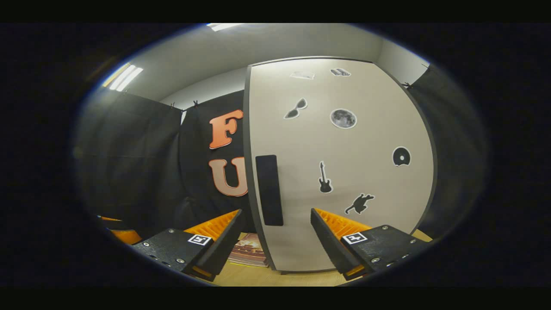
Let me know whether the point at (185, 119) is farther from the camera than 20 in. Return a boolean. true
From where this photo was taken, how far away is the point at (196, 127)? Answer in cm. Somewhere near 106.2 cm.
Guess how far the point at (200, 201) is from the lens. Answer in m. I'd estimate 1.008 m.
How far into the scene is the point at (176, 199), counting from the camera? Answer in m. 0.980 m from the camera.
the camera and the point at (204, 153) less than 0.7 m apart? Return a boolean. false
